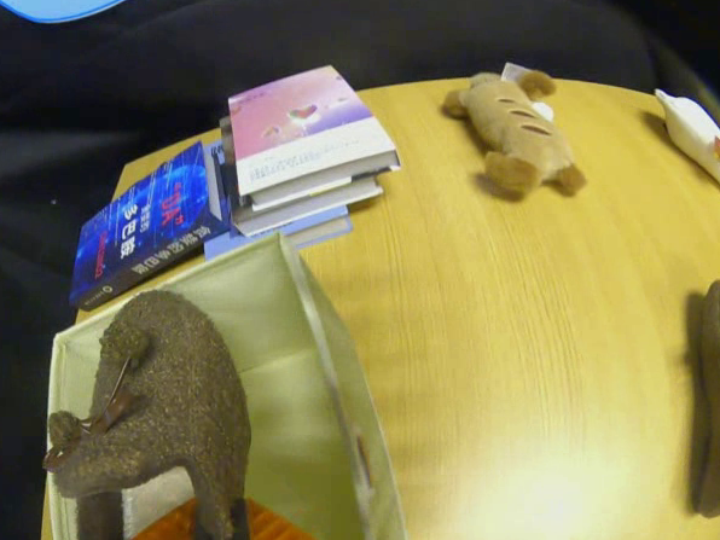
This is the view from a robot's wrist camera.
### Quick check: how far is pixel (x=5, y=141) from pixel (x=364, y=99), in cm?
Around 72.5 cm

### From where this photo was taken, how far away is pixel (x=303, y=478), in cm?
Around 29.0 cm

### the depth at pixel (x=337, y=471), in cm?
Around 28.9 cm

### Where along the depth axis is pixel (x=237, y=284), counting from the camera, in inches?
Around 9.7 in

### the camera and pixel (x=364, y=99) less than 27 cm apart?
No

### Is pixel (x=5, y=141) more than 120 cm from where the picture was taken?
No

